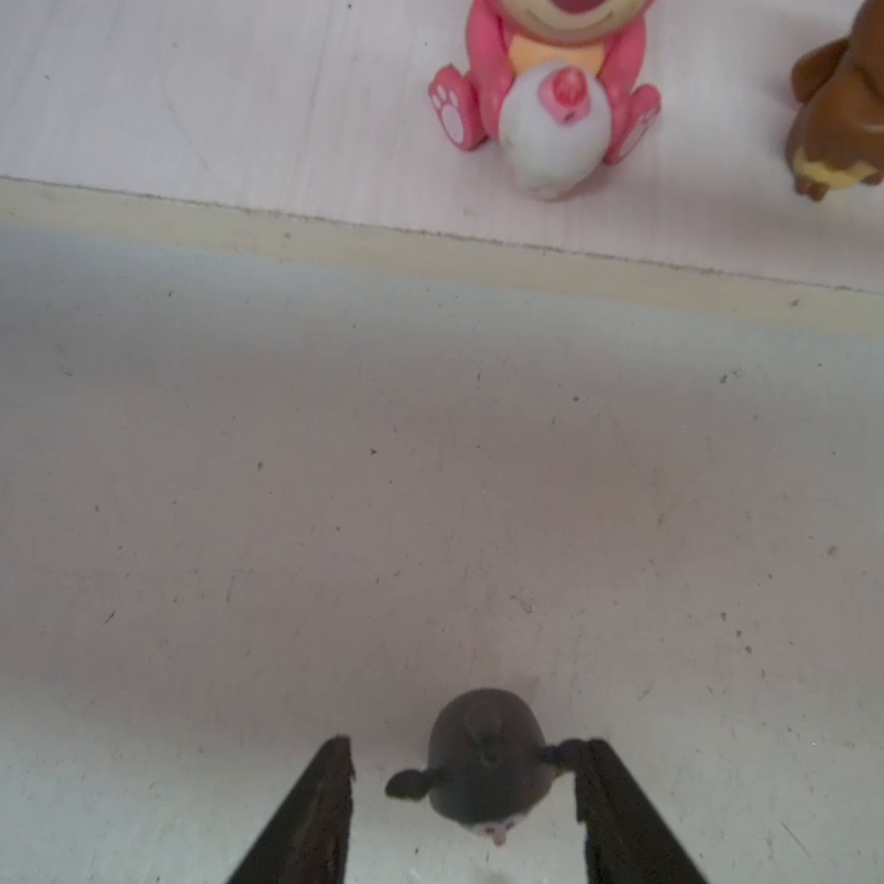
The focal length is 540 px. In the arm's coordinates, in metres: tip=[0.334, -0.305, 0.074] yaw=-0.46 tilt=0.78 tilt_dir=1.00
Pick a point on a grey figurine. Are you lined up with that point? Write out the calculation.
Grey figurine: pixel (494, 766)
Spot straight below the gripper: (451, 750)
Gap right in the image ≈ 0.009 m
Gap up in the image ≈ -0.002 m
Image right, in the arm's axes = (cos(yaw), sin(yaw)) = (cos(-0.46), sin(-0.46)) = (0.896, -0.444)
Image up, in the arm's axes = (-sin(yaw), cos(yaw)) = (0.444, 0.896)
Move = gap right · image right + gap up · image up = 0.009 · (0.896, -0.444) + (-0.002) · (0.444, 0.896) = (0.007, -0.006) m
New position = tip + move = (0.334, -0.305) + (0.007, -0.006) = (0.341, -0.311) m
Distance to move = √(0.007² + (-0.006)²) = 0.009 m
Lined up (within 0.02 m)? 0.009 < 0.02, so yes
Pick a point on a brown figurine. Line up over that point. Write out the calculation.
Brown figurine: pixel (882, 108)
Spot straight below the gripper: (451, 750)
Gap right in the image ≈ 0.080 m
Gap up in the image ≈ 0.115 m
Image right, in the arm's axes = (cos(yaw), sin(yaw)) = (cos(-0.46), sin(-0.46)) = (0.896, -0.444)
Image up, in the arm's axes = (-sin(yaw), cos(yaw)) = (0.444, 0.896)
Move = gap right · image right + gap up · image up = 0.080 · (0.896, -0.444) + 0.115 · (0.444, 0.896) = (0.123, 0.068) m
New position = tip + move = (0.334, -0.305) + (0.123, 0.068) = (0.457, -0.237) m
Distance to move = √(0.123² + 0.068²) = 0.141 m
Already lined up (within 0.02 m)? 0.141 ≥ 0.02, so no
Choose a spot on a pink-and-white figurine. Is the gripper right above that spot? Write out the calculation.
Pink-and-white figurine: pixel (584, 37)
Spot straight below the gripper: (451, 750)
Gap right in the image ≈ 0.019 m
Gap up in the image ≈ 0.119 m
Image right, in the arm's axes = (cos(yaw), sin(yaw)) = (cos(-0.46), sin(-0.46)) = (0.896, -0.444)
Image up, in the arm's axes = (-sin(yaw), cos(yaw)) = (0.444, 0.896)
Move = gap right · image right + gap up · image up = 0.019 · (0.896, -0.444) + 0.119 · (0.444, 0.896) = (0.070, 0.098) m
New position = tip + move = (0.334, -0.305) + (0.070, 0.098) = (0.404, -0.207) m
Distance to move = √(0.070² + 0.098²) = 0.120 m
Lined up (within 0.02 m)? 0.120 ≥ 0.02, so no
